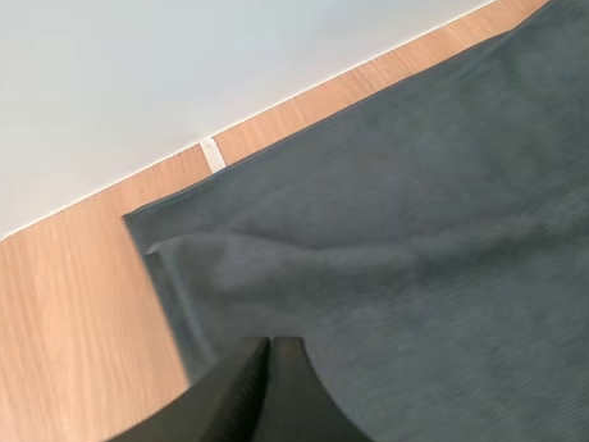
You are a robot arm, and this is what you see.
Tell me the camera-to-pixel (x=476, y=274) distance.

11.8 inches

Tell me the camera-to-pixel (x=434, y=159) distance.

13.2 inches

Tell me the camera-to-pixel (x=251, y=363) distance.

4.1 inches

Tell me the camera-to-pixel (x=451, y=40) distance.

14.6 inches

